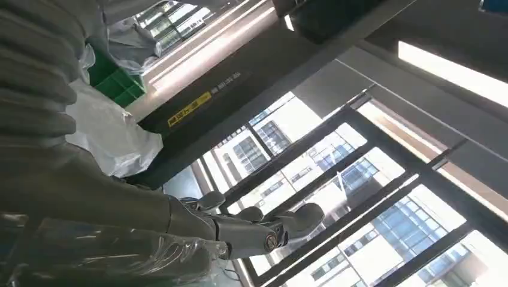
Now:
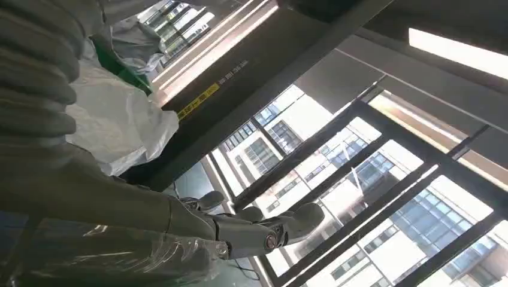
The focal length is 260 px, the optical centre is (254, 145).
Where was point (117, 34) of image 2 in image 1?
[113, 35]
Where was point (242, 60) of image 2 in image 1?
[235, 71]
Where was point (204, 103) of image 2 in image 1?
[196, 110]
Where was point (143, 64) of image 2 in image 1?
[137, 66]
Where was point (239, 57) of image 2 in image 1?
[233, 67]
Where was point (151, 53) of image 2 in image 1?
[146, 56]
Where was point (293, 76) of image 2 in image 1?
[283, 90]
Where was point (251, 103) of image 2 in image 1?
[242, 114]
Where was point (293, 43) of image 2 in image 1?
[285, 60]
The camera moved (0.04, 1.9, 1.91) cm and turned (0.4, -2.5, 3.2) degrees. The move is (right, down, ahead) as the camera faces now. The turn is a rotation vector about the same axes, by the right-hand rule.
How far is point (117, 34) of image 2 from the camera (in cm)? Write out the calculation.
Same point in image 1: (113, 35)
Lens distortion: small
Without the rotation = (113, 35) rotated by (-0.4, 2.5, -3.2) degrees = (122, 47)
Shift in y = 47 - 34 = 13 px
Pixels from centre = 47 - 145 = -98 px
Depth = (focal length * move down - pixels from centre * move ahead) / shift = (260 * 1.9 - (-98) * 1.91) / 13 = (494 - (-187.18)) / 13 = 681.18 / 13 = 52.4 cm
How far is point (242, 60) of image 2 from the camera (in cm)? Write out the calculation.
Same point in image 1: (235, 71)
Lens distortion: small
Without the rotation = (235, 71) rotated by (-0.4, 2.5, -3.2) degrees = (242, 74)
Shift in y = 74 - 60 = 14 px
Pixels from centre = 74 - 145 = -71 px
Depth = (focal length * move down - pixels from centre * move ahead) / shift = (260 * 1.9 - (-71) * 1.91) / 14 = (494 - (-135.61)) / 14 = 629.61 / 14 = 45.0 cm
